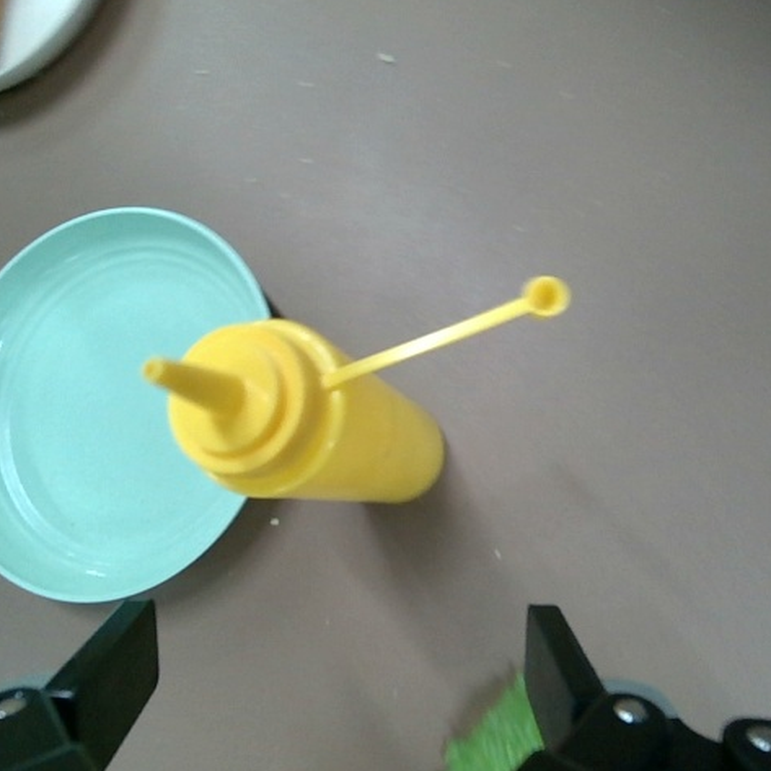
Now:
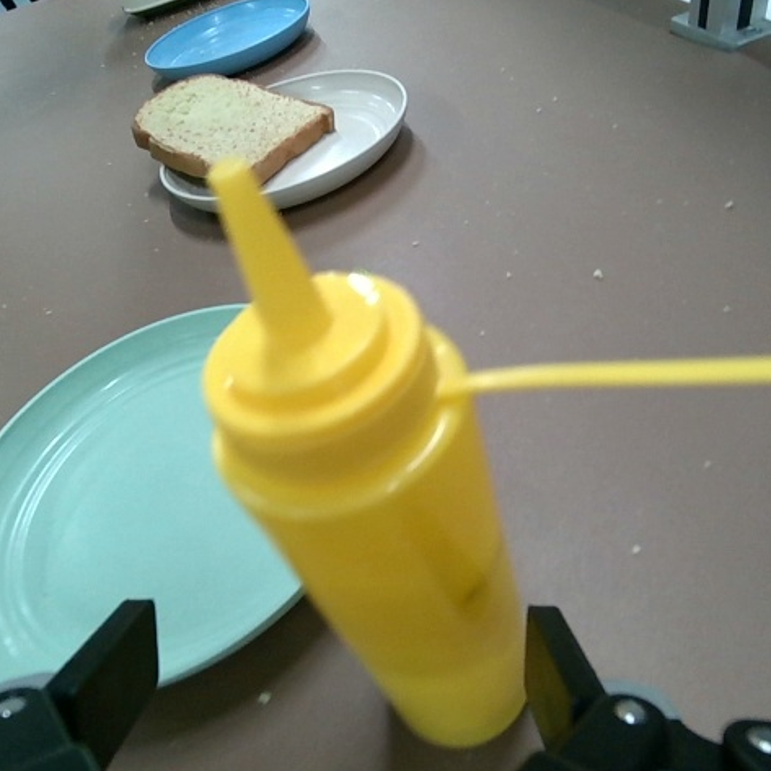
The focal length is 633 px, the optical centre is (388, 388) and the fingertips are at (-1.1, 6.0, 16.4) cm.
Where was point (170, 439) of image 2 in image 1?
[81, 369]
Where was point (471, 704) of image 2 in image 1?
[412, 478]
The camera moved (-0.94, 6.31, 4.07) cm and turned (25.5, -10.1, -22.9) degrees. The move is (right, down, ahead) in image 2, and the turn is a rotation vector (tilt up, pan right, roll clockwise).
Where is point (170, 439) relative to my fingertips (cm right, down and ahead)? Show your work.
Same point in image 1: (81, 369)
Lens distortion: small
With the camera's turn undone = (81, 369) rotated by (-25.5, 10.1, 22.9) degrees = (172, 551)
Shift in y = 551 − 439 = 112 px
Pixels from centre = 551 − 388 = 163 px
Depth = (focal length × move down − pixels from centre × move ahead) ÷ shift = (633 × 6.31 − 163 × 4.07) ÷ 112 = (3994.23 − 663.41) ÷ 112 = 3330.82 ÷ 112 = 29.7 cm
Right of the camera = (x − centre x) × depth ÷ focal length = (170 − 388) × 29.7 ÷ 633 = -10.2 cm
Down from the camera = (y − centre y) × depth ÷ focal length = (439 − 388) × 29.7 ÷ 633 = 2.4 cm
From the fingertips = (right, down, depth) − fingertips = (-10.2, 2.4, 29.7) − (-1.1, 6.0, 16.4) = (-9.1, -3.6, 13.3) cm
Would the fingertips close on that exact spot? no
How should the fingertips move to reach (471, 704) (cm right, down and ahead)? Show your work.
Same point in image 1: (412, 478)
Lens distortion: small
With the camera's turn undone = (412, 478) rotated by (-25.5, 10.1, 22.9) degrees = (430, 834)
Shift in y = 834 − 704 = 130 px
Pixels from centre = 834 − 388 = 446 px
Depth = (focal length × move down − pixels from centre × move ahead) ÷ shift = (633 × 6.31 − 446 × 4.07) ÷ 130 = (3994.23 − 1815.22) ÷ 130 = 2179.01 ÷ 130 = 16.8 cm
Right of the camera = (x − centre x) × depth ÷ focal length = (471 − 388) × 16.8 ÷ 633 = 2.2 cm
Down from the camera = (y − centre y) × depth ÷ focal length = (704 − 388) × 16.8 ÷ 633 = 8.4 cm
From the fingertips = (right, down, depth) − fingertips = (2.2, 8.4, 16.8) − (-1.1, 6.0, 16.4) = (3.3, 2.4, 0.4) cm
Would the fingertips close on that exact spot? no
